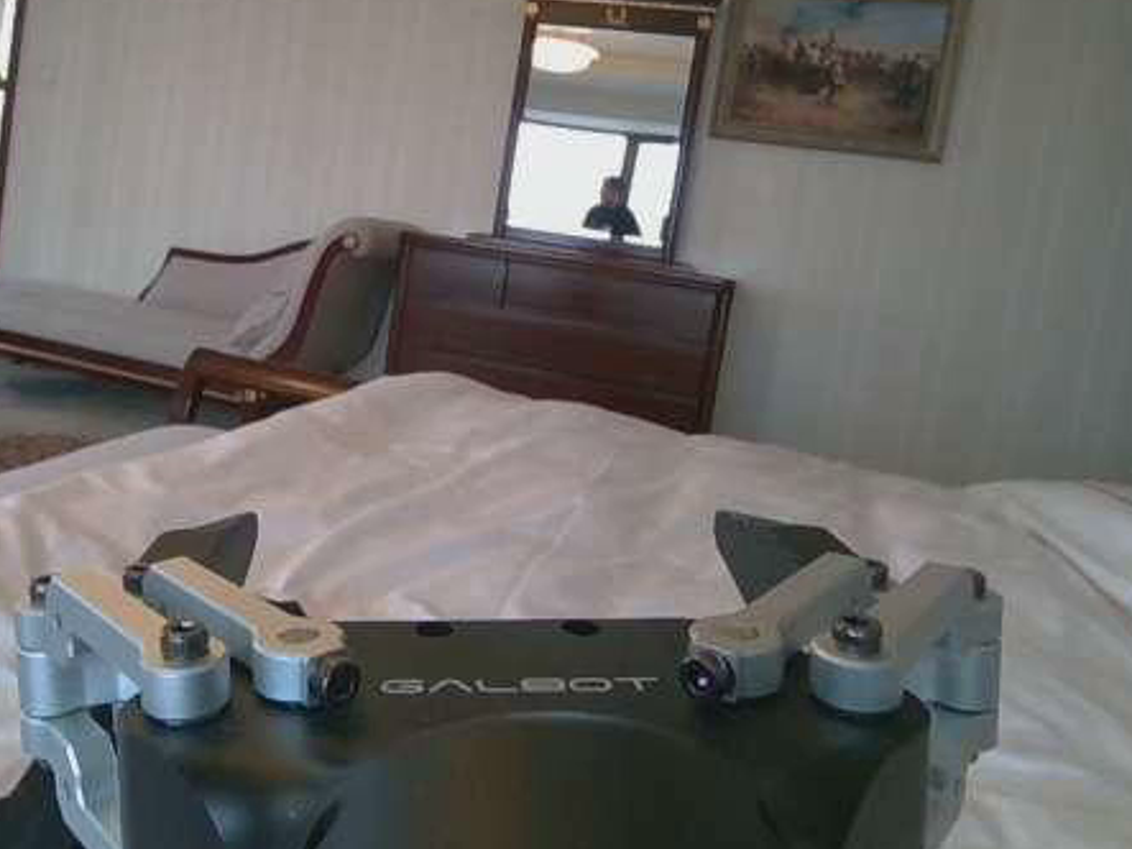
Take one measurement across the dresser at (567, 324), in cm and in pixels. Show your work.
Real size: about 109.0 cm
Opposite edges: (399, 291), (722, 355)
Size in the image = sqrt((722 - 399)^2 + (355 - 291)^2) = 329 px
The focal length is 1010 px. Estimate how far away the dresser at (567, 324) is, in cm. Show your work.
Depth = focal length * real size / size in the image = 1010 * 109.0 / 329 = 334.6 cm
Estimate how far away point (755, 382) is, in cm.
357.9
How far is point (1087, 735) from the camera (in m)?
0.779
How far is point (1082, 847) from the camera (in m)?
0.621
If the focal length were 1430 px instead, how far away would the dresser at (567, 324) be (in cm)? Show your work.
Depth = focal length * real size / size in the image = 1430 * 109.0 / 329 = 473.8 cm
